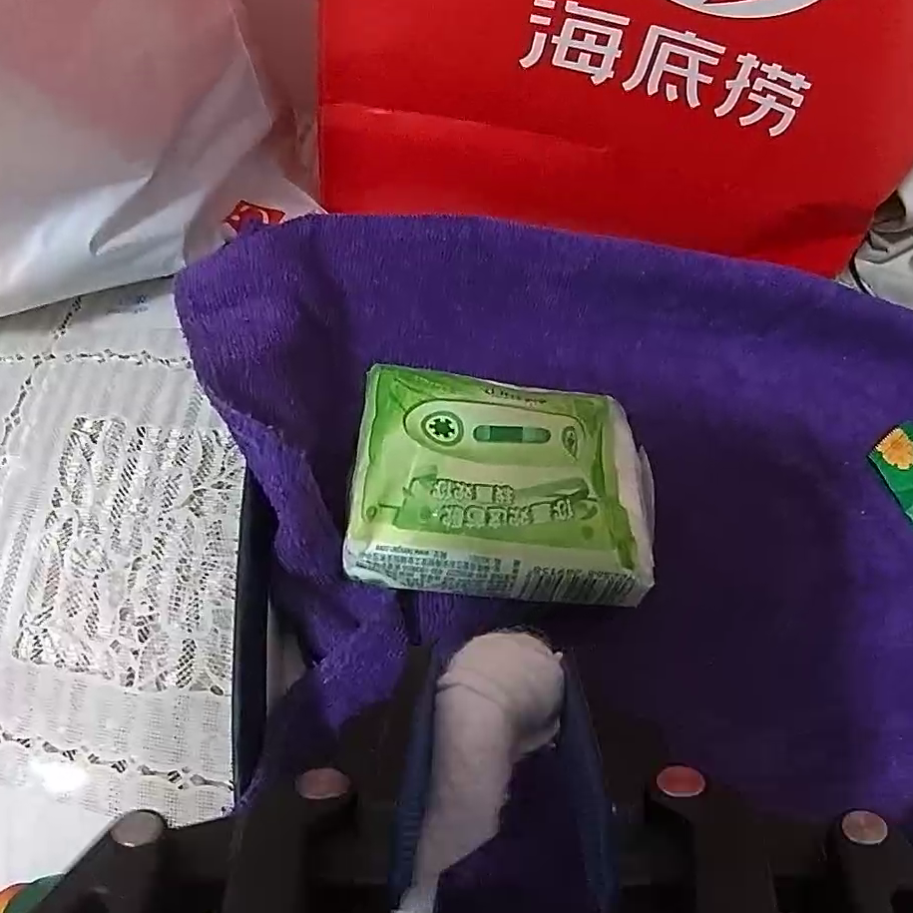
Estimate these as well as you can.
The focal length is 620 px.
Q1. Give a pixel on the purple towel, and its distance along the optical axis in metres. Answer in JSON.
A1. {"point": [755, 457], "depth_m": 0.194}

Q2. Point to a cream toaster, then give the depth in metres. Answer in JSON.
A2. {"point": null, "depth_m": null}

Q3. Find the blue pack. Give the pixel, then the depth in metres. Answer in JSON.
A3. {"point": null, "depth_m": null}

